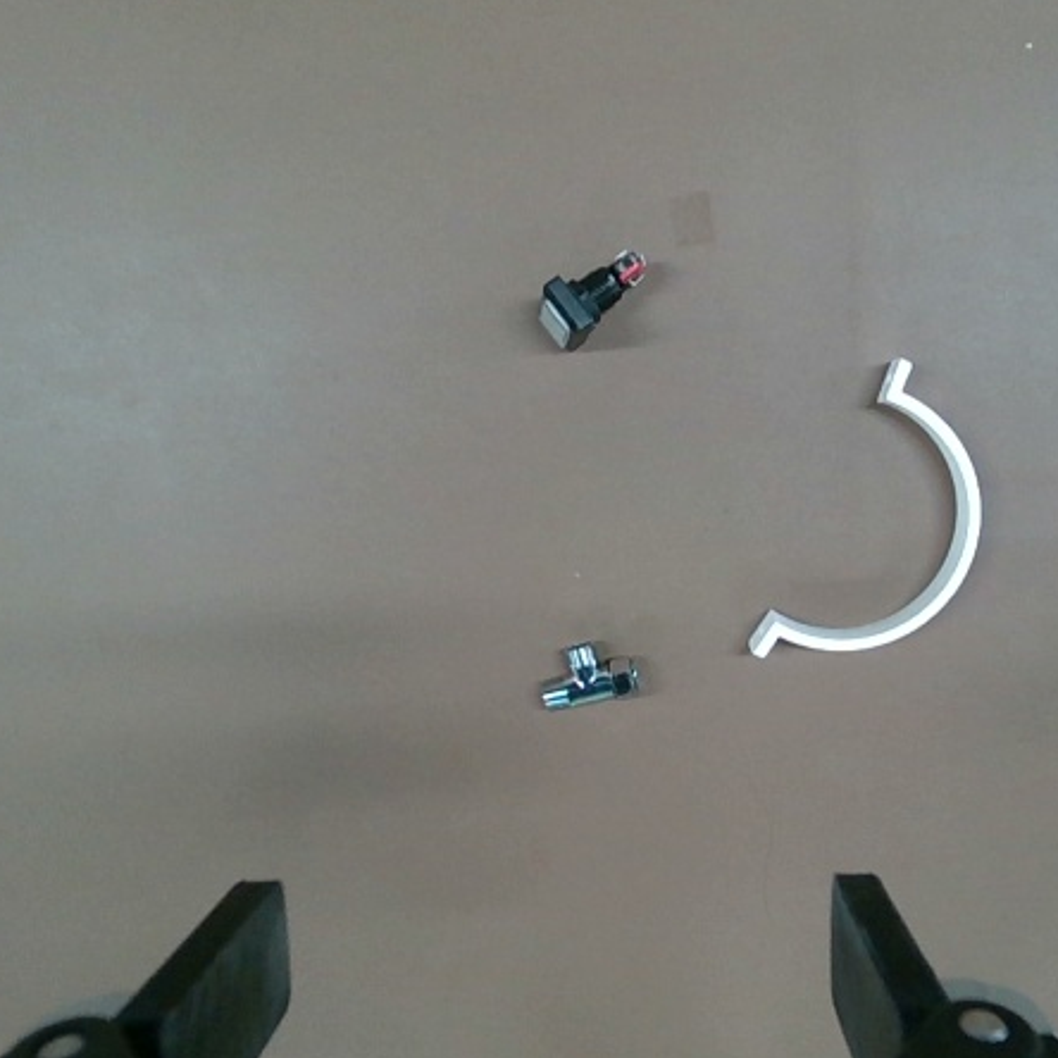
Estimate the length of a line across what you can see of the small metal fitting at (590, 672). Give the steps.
Real span ≈ 5.9 cm
Endpoints: (543, 681), (635, 665)
Apparent span = √((635 − 543)² + (681 − 665)²) = 93 px
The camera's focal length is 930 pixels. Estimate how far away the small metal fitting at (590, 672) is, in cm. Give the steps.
Depth = focal length × real span / apparent span = 930 × 5.9 / 93 = 59.0 cm
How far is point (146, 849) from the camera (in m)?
0.609
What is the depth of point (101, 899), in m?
0.615
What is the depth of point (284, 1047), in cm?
62.3
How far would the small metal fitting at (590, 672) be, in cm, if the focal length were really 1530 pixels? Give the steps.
Depth = focal length × real span / apparent span = 1530 × 5.9 / 93 = 97.1 cm
